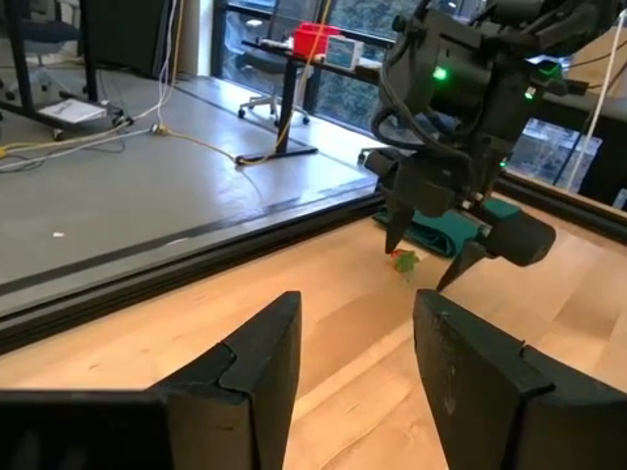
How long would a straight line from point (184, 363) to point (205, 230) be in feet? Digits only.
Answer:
6.1
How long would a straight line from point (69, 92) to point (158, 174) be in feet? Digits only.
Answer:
4.7
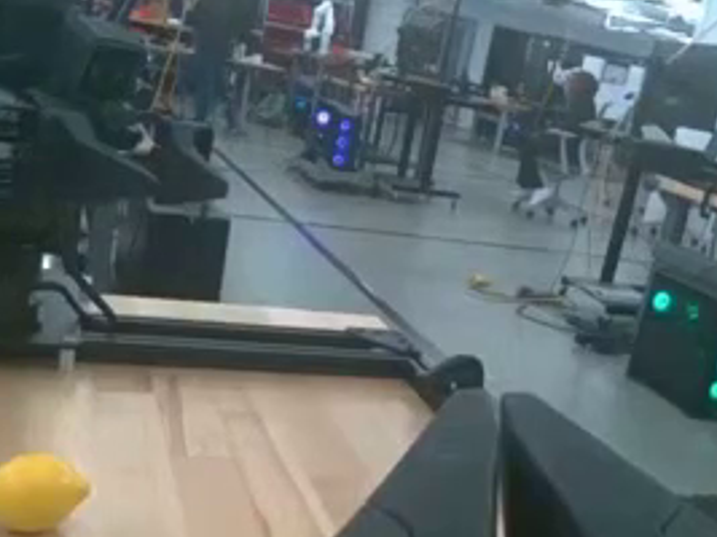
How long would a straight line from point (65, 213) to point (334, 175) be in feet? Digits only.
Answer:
16.5
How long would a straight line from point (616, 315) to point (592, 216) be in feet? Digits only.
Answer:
3.6
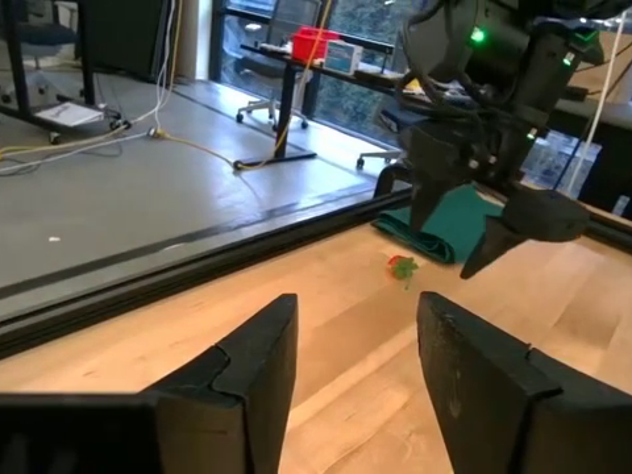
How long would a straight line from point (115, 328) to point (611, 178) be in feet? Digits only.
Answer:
3.3
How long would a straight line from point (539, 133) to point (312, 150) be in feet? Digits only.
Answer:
10.7
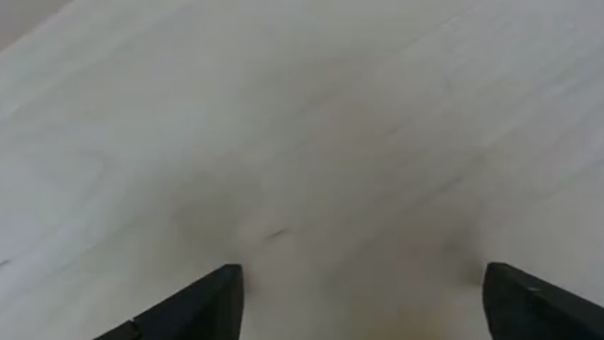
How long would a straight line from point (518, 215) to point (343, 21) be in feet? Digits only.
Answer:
0.2
